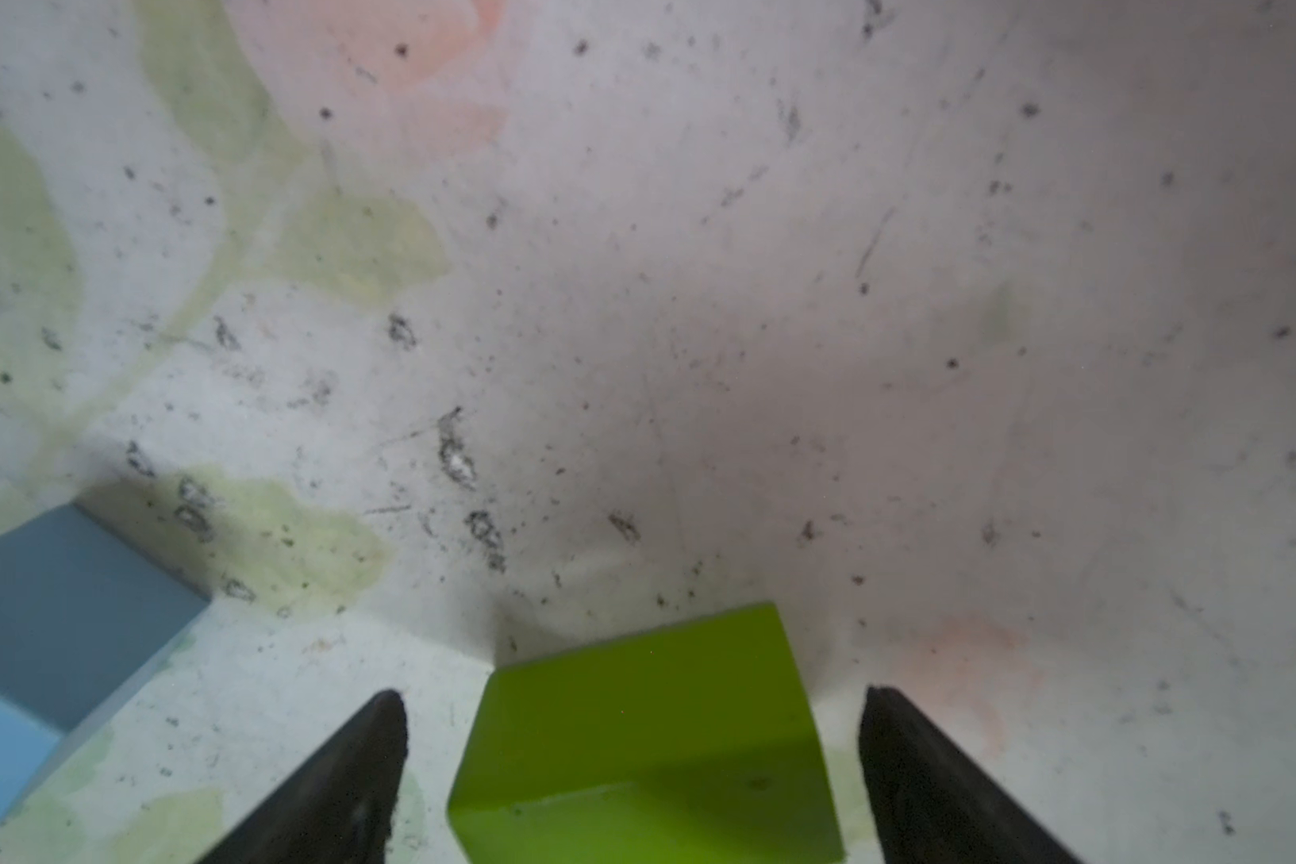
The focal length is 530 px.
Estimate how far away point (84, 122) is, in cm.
8.0
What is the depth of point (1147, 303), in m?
0.09
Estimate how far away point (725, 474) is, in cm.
9.8
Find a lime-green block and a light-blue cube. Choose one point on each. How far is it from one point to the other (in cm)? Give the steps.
Lime-green block: at (643, 750), depth ≈ 8.6 cm
Light-blue cube: at (34, 631), depth ≈ 8.5 cm
Difference in the image plane ≈ 9.8 cm
Depth difference = 8.6 − 8.5 = 0.1 cm
Total distance = √(difference in the image plane² + depth difference²) = √(9.8² + 0.1²) = 9.8 cm
